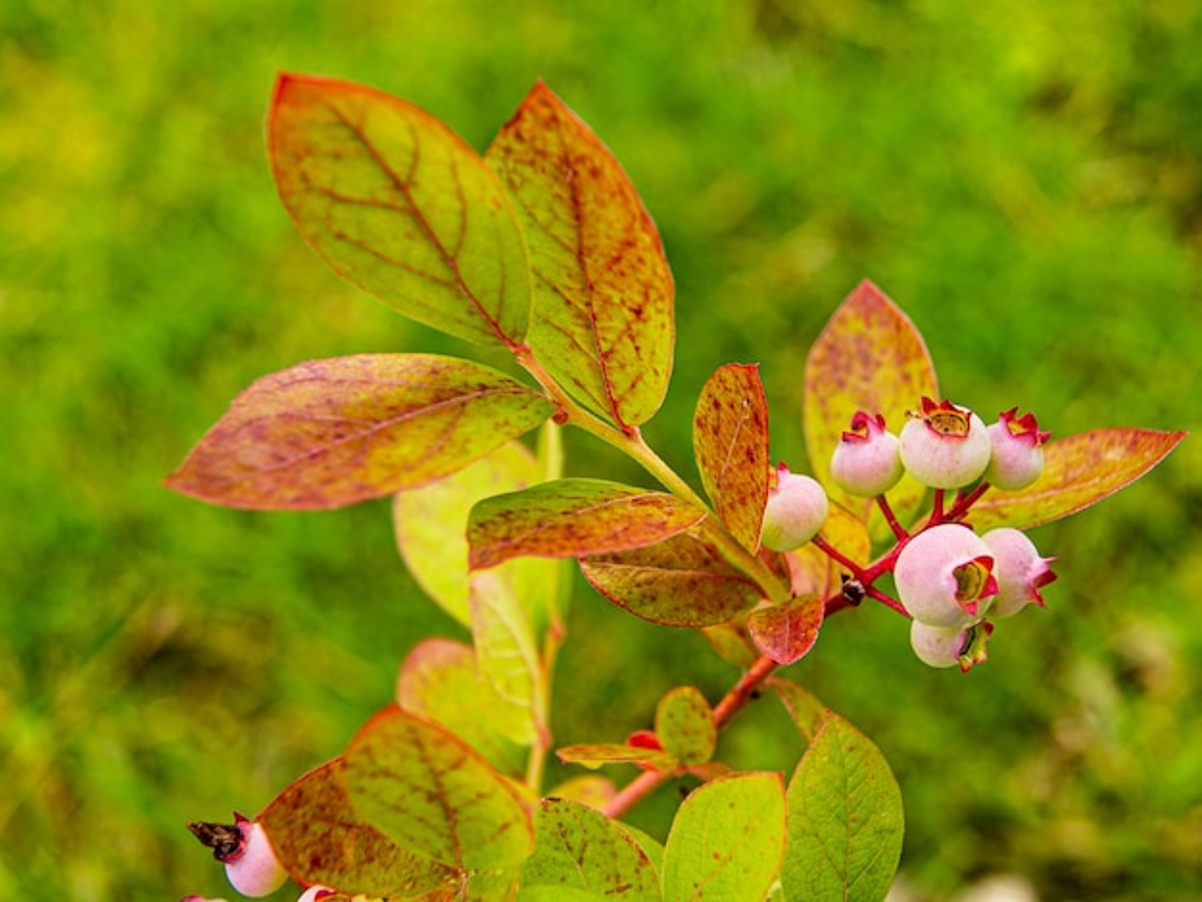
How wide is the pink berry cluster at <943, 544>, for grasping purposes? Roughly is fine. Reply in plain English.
I'd say 3 centimetres.
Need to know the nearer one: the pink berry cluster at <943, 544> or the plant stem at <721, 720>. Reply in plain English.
Should be the pink berry cluster.
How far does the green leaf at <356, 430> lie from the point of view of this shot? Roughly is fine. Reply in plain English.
21 centimetres or so.
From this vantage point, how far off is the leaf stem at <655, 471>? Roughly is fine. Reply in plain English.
About 23 centimetres from the camera.
